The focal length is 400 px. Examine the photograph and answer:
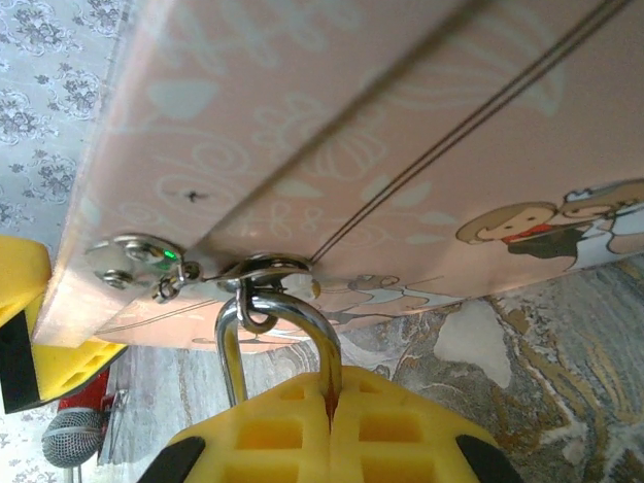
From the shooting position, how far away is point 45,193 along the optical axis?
1.707ft

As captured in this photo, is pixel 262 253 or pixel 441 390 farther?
pixel 441 390

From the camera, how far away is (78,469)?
1.552ft

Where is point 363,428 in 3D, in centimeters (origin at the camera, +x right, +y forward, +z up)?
(0.7, 7.1, -3.3)

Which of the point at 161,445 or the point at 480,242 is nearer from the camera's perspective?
the point at 480,242

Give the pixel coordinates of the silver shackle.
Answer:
[277, 314]

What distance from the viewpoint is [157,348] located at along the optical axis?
317 millimetres

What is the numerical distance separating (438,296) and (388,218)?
0.139 ft

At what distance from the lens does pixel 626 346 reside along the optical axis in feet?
0.23

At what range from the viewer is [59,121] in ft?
1.71

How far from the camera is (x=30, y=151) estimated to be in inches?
19.97

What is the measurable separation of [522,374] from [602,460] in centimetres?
1.9

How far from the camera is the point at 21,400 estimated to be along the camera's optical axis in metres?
0.17

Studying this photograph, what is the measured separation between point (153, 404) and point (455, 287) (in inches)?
10.92

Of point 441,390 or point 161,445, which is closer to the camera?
point 441,390

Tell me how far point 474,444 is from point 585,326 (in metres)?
0.04

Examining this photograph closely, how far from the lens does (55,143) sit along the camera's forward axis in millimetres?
520

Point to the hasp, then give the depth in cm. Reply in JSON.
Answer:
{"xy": [265, 269], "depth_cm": 7.2}

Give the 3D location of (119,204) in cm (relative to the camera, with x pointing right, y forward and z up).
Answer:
(-2.8, 5.5, 0.5)
